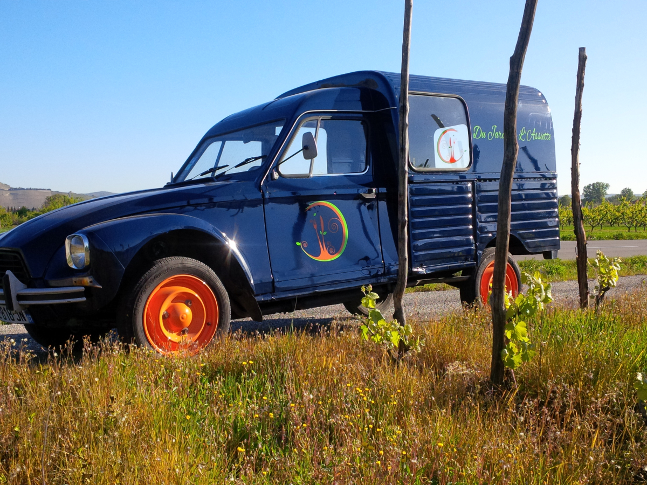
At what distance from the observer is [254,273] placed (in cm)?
468

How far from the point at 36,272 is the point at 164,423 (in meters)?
2.01

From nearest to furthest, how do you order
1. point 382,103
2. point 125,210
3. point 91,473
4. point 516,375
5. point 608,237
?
point 91,473 → point 516,375 → point 125,210 → point 382,103 → point 608,237

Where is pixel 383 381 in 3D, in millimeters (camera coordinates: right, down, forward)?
(360, 838, 3303)

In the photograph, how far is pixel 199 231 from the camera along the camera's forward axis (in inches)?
176

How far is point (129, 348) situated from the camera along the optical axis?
3943 mm

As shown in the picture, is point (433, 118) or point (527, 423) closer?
point (527, 423)

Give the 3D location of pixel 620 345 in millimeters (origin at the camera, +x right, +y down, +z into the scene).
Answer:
(2064, 719, 3872)

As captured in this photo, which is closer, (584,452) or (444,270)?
(584,452)

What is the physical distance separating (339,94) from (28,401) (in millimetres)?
3951

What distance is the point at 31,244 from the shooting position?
4.09 metres

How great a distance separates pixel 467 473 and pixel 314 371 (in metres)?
1.36

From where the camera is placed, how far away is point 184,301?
4.40 m

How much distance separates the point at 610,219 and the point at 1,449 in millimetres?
52518

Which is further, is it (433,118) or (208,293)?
(433,118)

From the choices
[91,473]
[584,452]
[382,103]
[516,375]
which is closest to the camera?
[91,473]

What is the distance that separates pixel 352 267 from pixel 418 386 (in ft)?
6.93

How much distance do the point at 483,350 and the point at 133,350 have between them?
254 cm

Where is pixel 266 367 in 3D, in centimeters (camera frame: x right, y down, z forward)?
(-39, 85, 370)

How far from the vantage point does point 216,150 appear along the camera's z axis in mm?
5887

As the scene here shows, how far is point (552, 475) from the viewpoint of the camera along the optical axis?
2527mm

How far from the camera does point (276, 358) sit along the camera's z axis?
12.7 feet

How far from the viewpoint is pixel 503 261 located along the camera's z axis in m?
3.56
